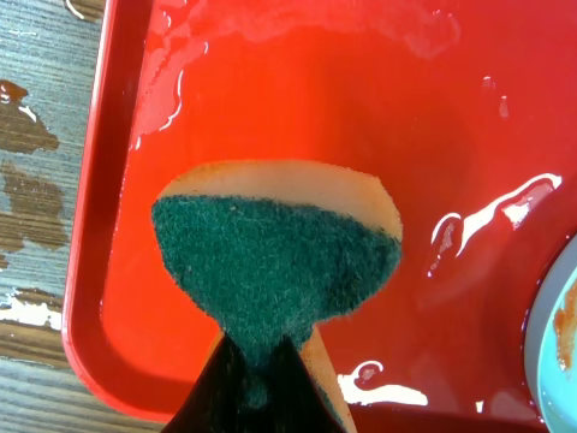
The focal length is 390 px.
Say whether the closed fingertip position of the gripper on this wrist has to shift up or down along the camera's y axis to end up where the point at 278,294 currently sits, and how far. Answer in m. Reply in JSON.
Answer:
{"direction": "up", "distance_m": 0.019}

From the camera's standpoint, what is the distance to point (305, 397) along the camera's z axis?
6.4 cm

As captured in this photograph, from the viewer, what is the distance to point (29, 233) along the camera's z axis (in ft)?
0.536

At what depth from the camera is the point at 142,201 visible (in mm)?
168

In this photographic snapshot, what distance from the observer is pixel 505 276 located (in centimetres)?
21.1

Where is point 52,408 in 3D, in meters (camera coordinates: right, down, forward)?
(-0.119, 0.097, 0.186)

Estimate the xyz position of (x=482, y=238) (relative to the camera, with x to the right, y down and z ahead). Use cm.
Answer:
(9.7, 1.1, 20.3)

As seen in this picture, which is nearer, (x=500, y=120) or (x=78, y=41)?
(x=78, y=41)

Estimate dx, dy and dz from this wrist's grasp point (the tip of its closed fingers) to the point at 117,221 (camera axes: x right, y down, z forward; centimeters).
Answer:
(-6.8, -3.2, 7.3)

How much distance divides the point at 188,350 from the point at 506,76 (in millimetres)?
197

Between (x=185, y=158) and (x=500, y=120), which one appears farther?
(x=500, y=120)

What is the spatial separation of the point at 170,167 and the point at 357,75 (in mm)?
91

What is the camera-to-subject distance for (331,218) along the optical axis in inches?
3.05

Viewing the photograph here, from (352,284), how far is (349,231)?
0.011 meters

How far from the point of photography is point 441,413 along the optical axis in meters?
0.227

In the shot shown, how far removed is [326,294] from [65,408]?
0.181 m

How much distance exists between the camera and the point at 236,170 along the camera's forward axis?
3.32 inches

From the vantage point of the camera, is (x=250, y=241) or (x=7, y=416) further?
(x=7, y=416)

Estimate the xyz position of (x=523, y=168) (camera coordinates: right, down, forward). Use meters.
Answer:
(0.113, -0.023, 0.197)

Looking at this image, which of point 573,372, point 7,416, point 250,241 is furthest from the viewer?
point 573,372

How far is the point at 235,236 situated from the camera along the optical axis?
7.6 cm

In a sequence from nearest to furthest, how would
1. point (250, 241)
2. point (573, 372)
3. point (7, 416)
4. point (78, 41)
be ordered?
point (250, 241) < point (78, 41) < point (7, 416) < point (573, 372)

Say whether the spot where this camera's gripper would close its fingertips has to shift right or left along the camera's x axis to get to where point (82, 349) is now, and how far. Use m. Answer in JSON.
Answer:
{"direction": "left", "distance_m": 0.083}

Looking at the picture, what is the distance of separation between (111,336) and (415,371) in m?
0.160

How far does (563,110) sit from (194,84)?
171 mm

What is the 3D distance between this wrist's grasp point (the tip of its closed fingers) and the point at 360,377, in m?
0.136

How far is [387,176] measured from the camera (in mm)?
186
